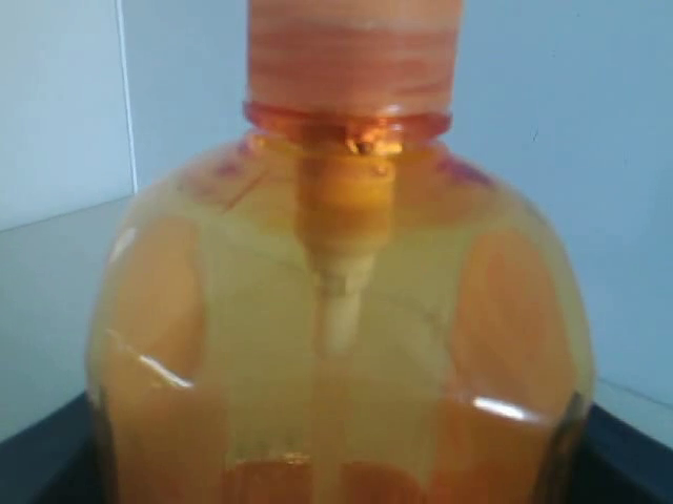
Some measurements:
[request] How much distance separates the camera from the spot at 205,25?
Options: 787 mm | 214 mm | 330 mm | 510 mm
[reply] 510 mm
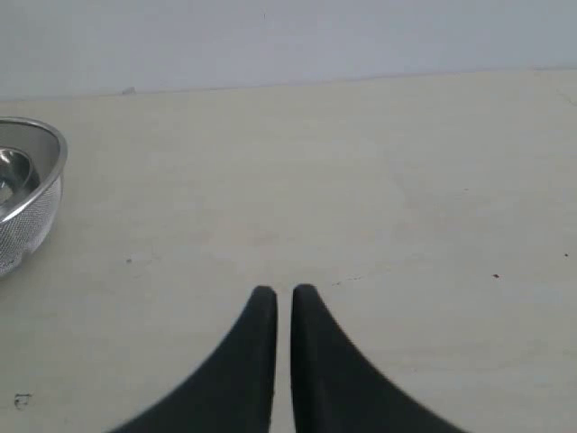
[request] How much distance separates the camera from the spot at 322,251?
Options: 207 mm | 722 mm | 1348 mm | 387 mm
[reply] 387 mm
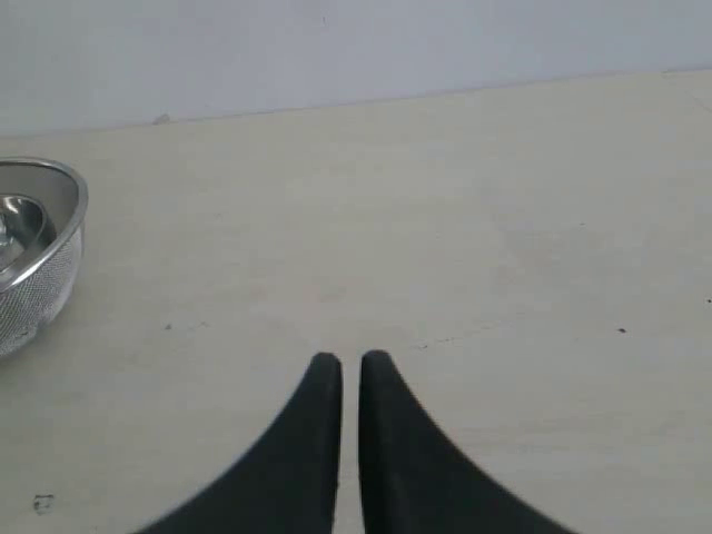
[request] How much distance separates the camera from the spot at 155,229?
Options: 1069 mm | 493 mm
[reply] 493 mm
